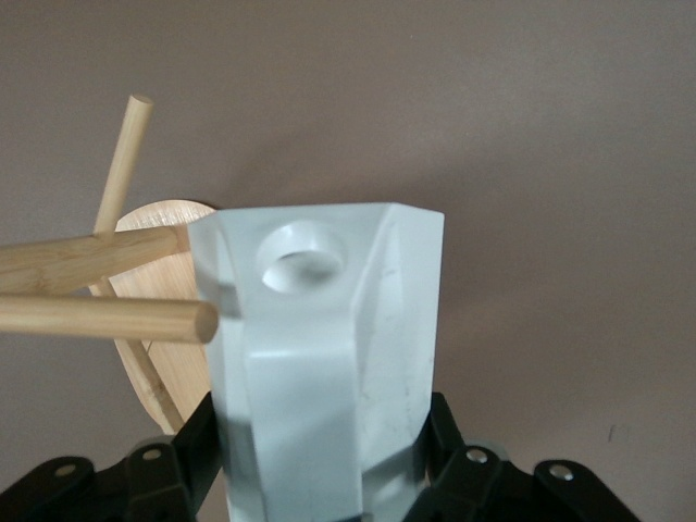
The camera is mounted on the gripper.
* **sensor-to-point at (x=501, y=392) distance (centimetres):** 42.9
* **direct distance the point at (x=199, y=435)–the post at (x=77, y=263) (centimetres):** 10.7
* **depth at the point at (x=191, y=377) (centimetres):** 36.5
